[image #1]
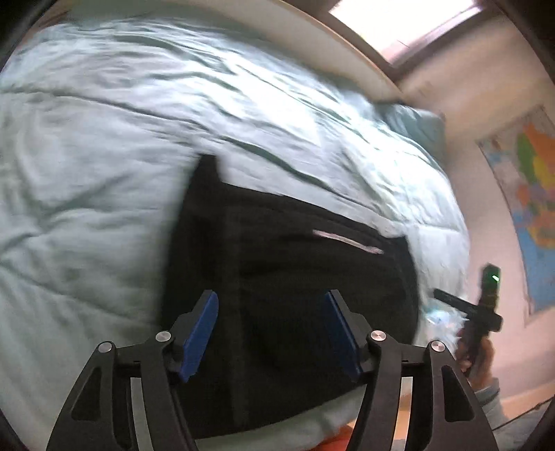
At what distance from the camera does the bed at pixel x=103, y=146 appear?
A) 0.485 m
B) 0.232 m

B

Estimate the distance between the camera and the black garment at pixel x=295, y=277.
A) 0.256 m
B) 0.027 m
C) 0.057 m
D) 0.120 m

A

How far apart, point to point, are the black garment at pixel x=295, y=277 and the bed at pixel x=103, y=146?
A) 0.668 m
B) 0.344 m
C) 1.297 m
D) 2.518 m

B

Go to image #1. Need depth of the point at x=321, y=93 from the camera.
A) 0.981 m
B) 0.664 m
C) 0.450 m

B

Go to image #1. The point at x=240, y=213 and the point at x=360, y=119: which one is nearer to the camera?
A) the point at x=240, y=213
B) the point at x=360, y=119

A

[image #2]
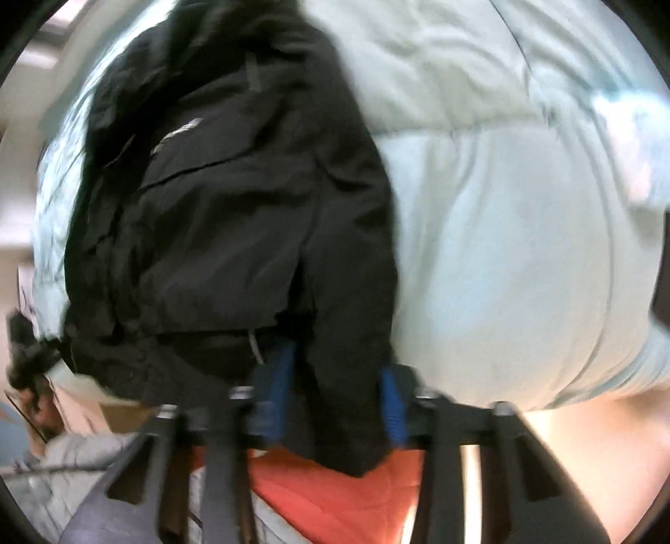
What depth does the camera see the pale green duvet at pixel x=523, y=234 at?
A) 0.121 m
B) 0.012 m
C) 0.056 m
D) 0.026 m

A

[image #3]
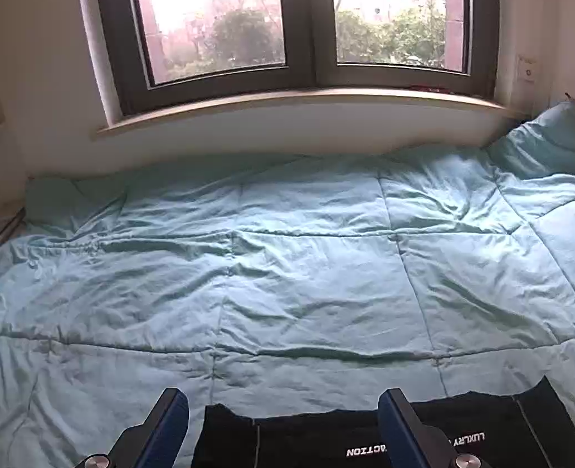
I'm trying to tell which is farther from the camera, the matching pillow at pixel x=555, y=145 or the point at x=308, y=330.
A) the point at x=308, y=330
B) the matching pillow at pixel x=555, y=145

B

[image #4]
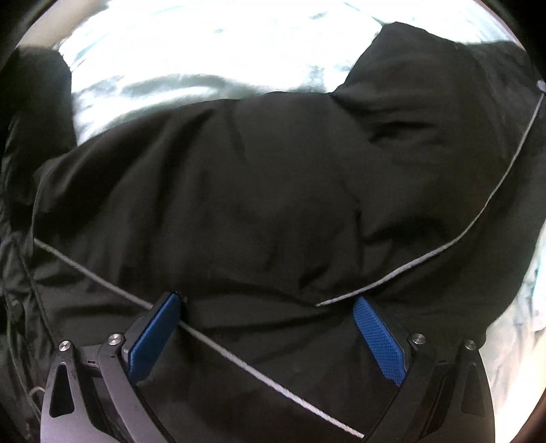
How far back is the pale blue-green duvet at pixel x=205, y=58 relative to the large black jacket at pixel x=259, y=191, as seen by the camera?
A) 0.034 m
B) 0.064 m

A

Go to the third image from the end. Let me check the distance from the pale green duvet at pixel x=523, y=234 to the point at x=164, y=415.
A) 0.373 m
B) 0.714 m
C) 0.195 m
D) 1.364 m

C

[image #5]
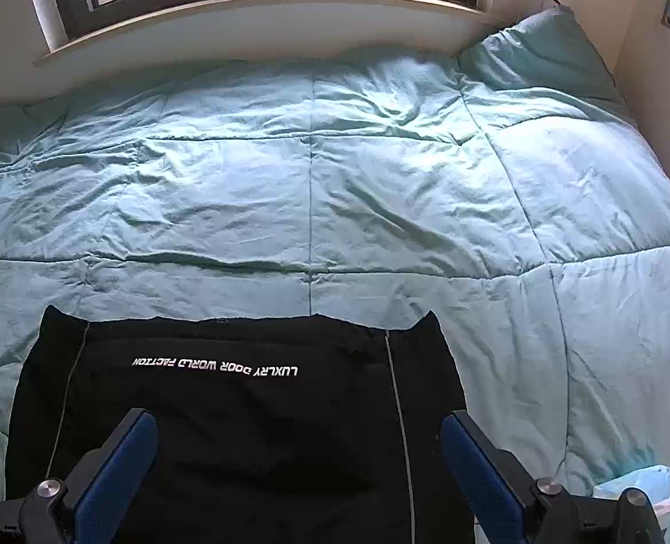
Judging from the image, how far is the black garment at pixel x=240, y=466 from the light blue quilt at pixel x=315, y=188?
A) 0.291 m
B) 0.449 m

B

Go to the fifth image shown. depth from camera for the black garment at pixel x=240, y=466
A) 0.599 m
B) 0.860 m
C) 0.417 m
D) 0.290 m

D

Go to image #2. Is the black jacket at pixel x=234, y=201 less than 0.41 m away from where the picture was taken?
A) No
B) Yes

B

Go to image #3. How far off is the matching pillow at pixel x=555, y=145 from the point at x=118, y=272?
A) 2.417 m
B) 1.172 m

B

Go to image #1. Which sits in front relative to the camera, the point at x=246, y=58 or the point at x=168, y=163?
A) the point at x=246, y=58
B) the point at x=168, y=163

B

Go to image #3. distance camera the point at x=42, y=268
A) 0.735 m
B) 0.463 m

A

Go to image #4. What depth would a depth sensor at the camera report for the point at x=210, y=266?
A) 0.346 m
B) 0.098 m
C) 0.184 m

B

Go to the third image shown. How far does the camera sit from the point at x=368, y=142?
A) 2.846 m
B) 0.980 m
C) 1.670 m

B

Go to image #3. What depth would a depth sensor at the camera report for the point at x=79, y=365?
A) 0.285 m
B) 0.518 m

B

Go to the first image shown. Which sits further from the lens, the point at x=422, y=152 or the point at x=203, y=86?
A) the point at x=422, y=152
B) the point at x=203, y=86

A

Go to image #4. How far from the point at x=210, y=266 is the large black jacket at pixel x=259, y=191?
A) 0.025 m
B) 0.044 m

B

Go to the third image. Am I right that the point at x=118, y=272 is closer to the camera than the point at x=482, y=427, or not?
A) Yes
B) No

B

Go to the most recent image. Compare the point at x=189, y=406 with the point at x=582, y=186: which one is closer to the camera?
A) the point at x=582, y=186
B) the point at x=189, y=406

B

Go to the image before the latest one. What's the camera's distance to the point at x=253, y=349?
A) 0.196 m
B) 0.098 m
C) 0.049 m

B

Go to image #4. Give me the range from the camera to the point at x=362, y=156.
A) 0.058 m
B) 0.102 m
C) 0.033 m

B

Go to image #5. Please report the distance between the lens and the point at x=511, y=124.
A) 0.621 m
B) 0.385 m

A

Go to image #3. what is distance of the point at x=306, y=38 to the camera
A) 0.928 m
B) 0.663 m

A

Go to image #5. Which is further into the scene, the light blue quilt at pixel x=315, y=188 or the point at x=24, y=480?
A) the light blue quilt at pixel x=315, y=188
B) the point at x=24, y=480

A

